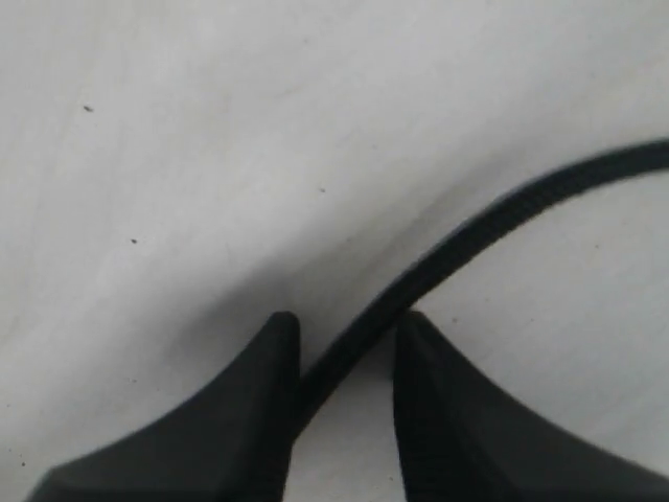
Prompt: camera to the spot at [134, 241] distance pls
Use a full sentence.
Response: Relative to the camera, the spot at [134, 241] sits at a depth of 12.0cm.

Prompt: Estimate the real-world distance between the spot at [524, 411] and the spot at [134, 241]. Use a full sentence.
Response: In the real scene, the spot at [524, 411] and the spot at [134, 241] are separated by 9.0cm, point to point.

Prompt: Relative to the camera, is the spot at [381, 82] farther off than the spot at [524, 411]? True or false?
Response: True.

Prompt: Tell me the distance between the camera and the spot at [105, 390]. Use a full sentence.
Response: The camera is separated from the spot at [105, 390] by 12.6cm.

